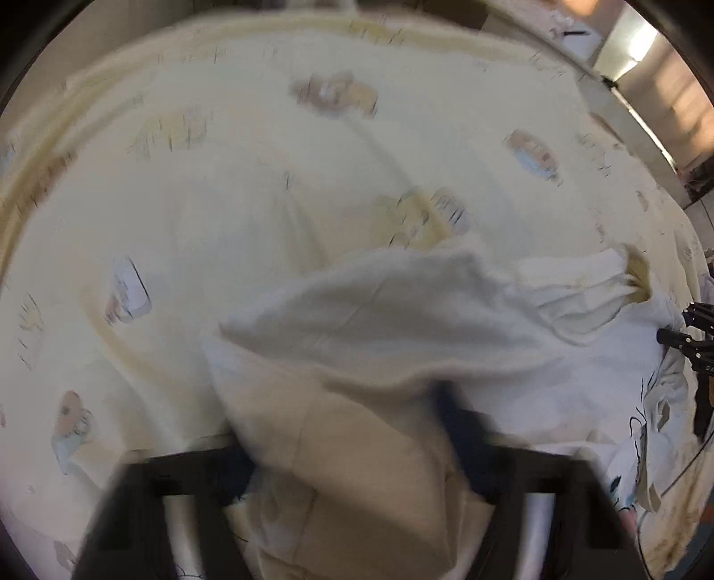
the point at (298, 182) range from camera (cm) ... 11.5
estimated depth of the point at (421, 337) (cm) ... 10.8
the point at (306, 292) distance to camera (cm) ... 10.1
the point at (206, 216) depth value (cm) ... 10.6
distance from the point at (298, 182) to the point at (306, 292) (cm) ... 5.4
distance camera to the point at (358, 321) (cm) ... 10.6
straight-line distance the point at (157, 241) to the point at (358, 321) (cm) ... 10.0
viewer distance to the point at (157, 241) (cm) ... 10.0
